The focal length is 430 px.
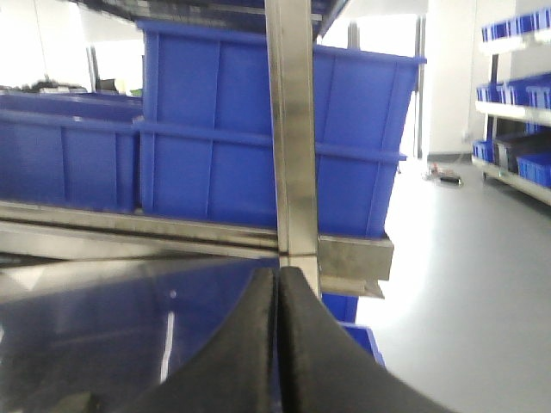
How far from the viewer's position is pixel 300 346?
0.256ft

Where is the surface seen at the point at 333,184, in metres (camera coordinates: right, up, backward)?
(0.101, 0.015, -0.754)

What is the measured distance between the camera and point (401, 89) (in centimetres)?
70.8

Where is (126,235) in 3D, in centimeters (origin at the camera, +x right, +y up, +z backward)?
(-26.0, -7.4, -73.7)

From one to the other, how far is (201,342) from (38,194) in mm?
548

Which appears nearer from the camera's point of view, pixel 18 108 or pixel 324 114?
pixel 324 114

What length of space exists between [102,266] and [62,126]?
0.927ft

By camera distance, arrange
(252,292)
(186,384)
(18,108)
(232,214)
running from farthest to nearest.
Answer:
(18,108) → (232,214) → (252,292) → (186,384)

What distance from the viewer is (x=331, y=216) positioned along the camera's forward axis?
2.528ft

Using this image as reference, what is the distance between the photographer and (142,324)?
19.29 inches

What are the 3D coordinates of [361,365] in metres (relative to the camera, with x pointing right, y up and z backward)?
(0.014, -0.029, -0.071)

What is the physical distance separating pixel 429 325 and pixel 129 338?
1.964m

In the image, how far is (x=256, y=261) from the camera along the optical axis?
2.203 ft

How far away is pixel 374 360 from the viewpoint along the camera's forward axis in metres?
0.076

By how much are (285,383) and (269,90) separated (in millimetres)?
660

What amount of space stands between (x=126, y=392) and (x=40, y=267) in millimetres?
381

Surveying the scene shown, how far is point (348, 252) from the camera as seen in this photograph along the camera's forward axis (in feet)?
2.416

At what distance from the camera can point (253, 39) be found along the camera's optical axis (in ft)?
2.171

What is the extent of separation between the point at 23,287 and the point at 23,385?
254 millimetres

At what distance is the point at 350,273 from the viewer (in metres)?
0.746

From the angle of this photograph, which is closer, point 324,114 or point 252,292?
point 252,292

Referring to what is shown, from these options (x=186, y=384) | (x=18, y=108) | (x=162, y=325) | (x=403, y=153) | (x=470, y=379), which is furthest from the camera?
(x=470, y=379)

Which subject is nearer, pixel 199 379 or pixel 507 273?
pixel 199 379
